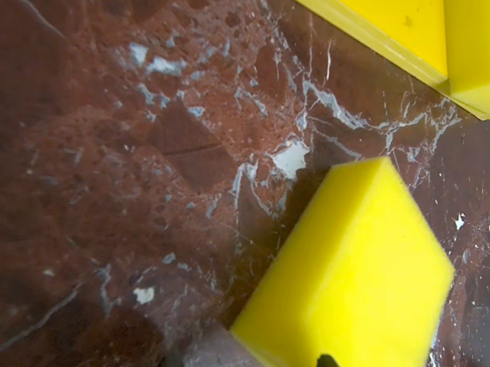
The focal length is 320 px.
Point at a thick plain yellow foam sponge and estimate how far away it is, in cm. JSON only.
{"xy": [351, 292], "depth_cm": 11.0}
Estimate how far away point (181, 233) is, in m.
0.109
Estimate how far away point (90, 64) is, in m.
0.097
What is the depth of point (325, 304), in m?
0.104
